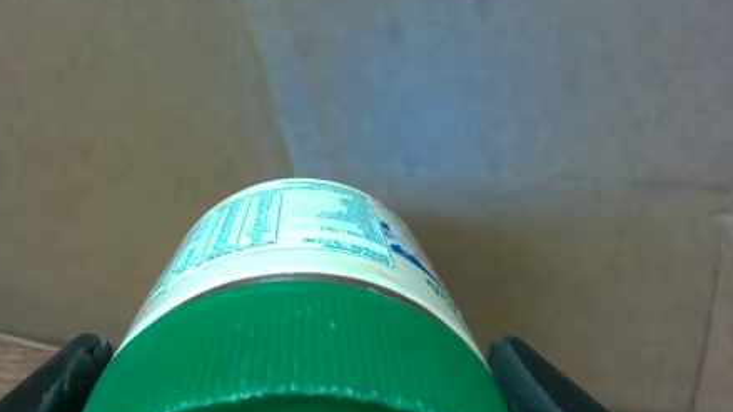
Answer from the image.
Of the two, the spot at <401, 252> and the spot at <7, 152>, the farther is the spot at <7, 152>.
